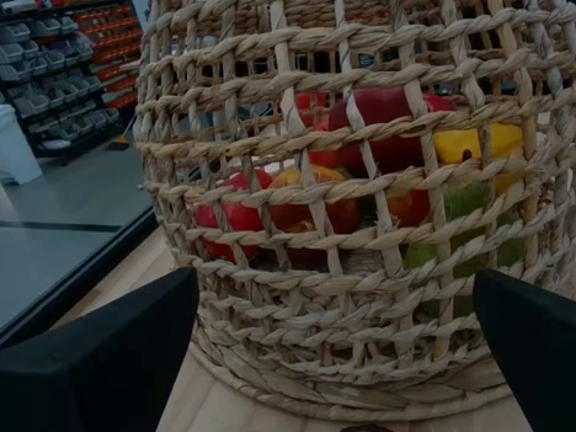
Input: What's the distance from my viewpoint to the spot at (78,223)? Measure in centimetres.
Output: 293.3 cm
Input: What's the distance from my viewpoint to the spot at (516,28)? Measure in centimetres.
Output: 17.4 cm
Input: What's the distance from my viewpoint to the spot at (502,405)? Measure in centimetres.
Output: 21.8 cm
Input: What's the distance from my viewpoint to the spot at (533,380)? Measure in centimetres.
Output: 8.3 cm
